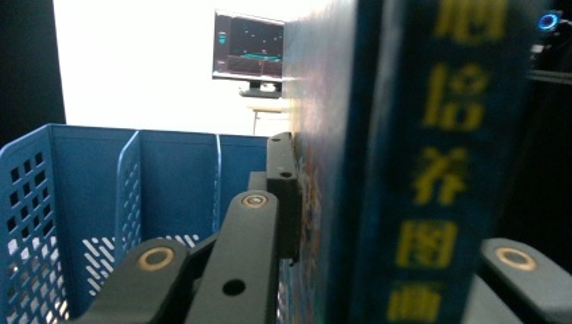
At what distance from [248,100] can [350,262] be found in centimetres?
158.0

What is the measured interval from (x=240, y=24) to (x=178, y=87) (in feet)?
1.589

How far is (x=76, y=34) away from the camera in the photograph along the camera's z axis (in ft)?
4.368

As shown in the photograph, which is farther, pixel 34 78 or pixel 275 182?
pixel 34 78

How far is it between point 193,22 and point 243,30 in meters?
0.268

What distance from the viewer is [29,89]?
93.6 cm

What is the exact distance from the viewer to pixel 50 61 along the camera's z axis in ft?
3.097

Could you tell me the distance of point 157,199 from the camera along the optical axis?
1.127ft

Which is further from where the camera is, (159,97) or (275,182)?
(159,97)

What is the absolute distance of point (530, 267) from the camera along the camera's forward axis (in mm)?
61

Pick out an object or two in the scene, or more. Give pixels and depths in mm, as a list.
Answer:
- lit monitor (248, 50): 1686 mm

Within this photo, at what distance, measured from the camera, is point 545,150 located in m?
1.181

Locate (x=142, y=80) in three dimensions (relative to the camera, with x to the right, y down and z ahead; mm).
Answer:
(-749, -427, 1520)

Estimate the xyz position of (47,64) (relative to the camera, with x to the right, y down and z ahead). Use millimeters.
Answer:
(-773, -319, 943)

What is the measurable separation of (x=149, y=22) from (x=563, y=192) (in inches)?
77.32

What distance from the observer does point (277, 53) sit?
1.777 m

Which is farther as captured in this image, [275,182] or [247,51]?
[247,51]

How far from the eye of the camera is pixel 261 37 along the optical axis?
1.692 metres
